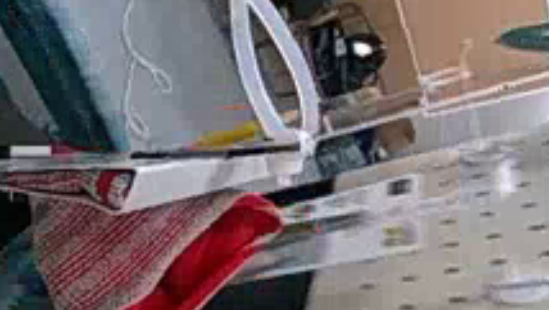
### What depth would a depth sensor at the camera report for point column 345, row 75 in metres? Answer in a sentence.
Relative to the camera, point column 345, row 75 sits at a depth of 3.07 m.

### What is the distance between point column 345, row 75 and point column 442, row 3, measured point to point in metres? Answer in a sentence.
Point column 345, row 75 and point column 442, row 3 sit about 0.75 m from each other.

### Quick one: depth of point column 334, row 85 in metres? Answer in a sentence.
The distance between the lens and point column 334, row 85 is 3.04 m.

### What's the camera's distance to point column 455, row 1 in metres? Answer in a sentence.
The camera sees point column 455, row 1 at a depth of 3.23 m.

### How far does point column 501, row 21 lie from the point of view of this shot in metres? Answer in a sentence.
Point column 501, row 21 sits 3.25 m from the camera.

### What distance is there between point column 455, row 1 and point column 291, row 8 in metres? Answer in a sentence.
Taking depth into account, point column 455, row 1 and point column 291, row 8 are 1.07 m apart.

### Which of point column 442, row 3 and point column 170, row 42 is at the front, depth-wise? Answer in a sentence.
In the comparison between point column 442, row 3 and point column 170, row 42, the closer to the camera is point column 170, row 42.

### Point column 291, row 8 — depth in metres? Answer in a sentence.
From the viewpoint of this photo, point column 291, row 8 is 2.78 m away.

